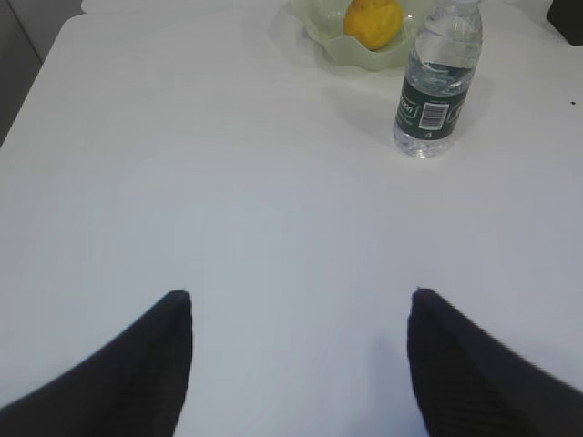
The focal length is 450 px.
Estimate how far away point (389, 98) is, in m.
0.52
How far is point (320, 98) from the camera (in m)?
0.52
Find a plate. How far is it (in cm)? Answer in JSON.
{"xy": [365, 49], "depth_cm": 51.4}
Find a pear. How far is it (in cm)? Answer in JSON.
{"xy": [373, 20], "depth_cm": 53.5}
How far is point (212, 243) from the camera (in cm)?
39.9
